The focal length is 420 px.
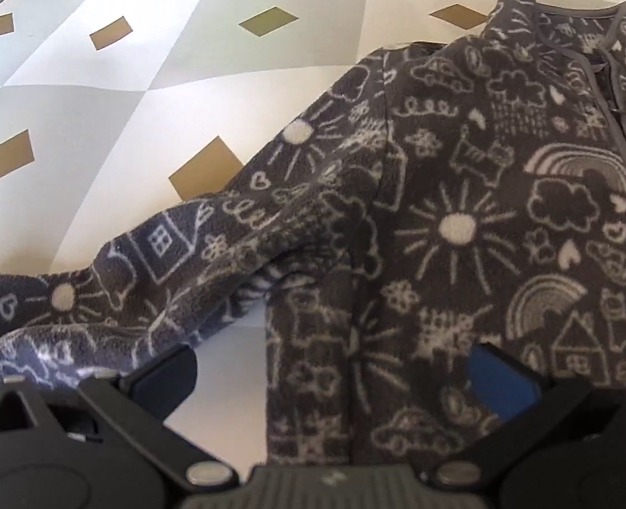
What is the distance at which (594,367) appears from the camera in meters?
0.153

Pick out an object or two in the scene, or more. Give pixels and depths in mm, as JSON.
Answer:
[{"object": "checkered mat", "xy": [109, 98], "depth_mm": 313}, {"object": "grey fleece jacket", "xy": [522, 212], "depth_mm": 180}]

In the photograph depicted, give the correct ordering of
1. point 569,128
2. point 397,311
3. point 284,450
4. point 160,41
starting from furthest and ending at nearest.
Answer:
point 160,41 → point 569,128 → point 397,311 → point 284,450

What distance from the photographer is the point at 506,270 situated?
0.177 metres

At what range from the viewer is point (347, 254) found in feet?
0.593

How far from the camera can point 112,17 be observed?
14.97 inches

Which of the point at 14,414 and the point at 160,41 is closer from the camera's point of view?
the point at 14,414

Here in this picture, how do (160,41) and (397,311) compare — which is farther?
(160,41)

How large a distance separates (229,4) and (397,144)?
294mm

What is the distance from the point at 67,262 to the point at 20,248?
0.040 meters

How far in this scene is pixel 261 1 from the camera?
36.8cm

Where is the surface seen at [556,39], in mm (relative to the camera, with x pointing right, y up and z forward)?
(174, 156, 240)

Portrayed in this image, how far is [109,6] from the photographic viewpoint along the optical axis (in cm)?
39.1

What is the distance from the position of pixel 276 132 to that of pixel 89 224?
0.135 metres

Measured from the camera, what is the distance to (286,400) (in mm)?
154

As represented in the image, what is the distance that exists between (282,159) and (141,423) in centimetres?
18.2

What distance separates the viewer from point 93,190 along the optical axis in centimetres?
26.1

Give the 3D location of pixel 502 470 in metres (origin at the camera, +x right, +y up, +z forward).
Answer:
(0.032, -0.037, 0.059)
